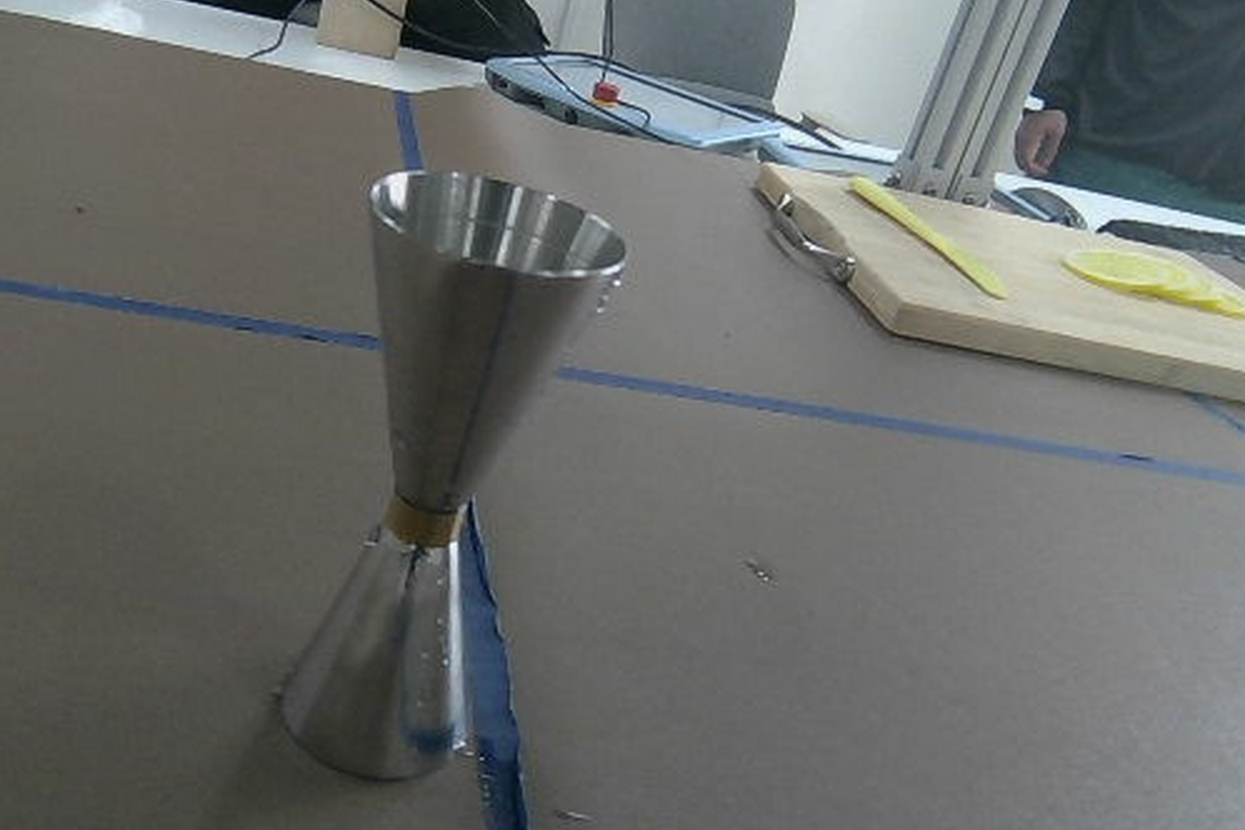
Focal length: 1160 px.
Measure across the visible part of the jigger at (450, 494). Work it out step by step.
Physical size ≈ 12.2 cm
Endpoints: (401, 775), (505, 184)
Apparent size = √((505 − 401)² + (775 − 184)²) = 600 px
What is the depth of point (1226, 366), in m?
0.59
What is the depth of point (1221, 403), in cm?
59.4
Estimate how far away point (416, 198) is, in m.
0.21
